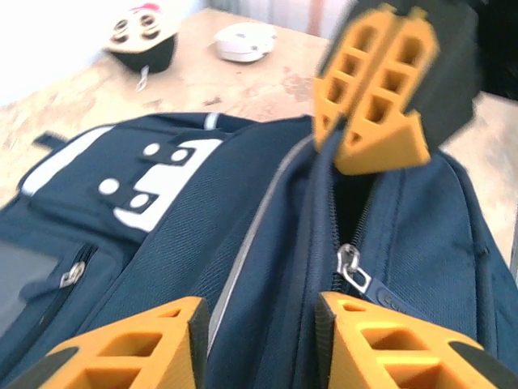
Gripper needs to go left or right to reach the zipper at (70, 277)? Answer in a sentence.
With the gripper as reference, the zipper at (70, 277) sits to the left.
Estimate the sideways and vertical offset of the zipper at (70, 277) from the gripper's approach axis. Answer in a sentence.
To line the gripper up with the zipper at (70, 277) in its own frame, it should move 137 millimetres to the left and 81 millimetres down.
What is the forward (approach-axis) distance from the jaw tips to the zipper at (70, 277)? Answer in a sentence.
Ignoring sideways offset, the zipper at (70, 277) is ahead of the fingertips along the approach axis by 106 millimetres.
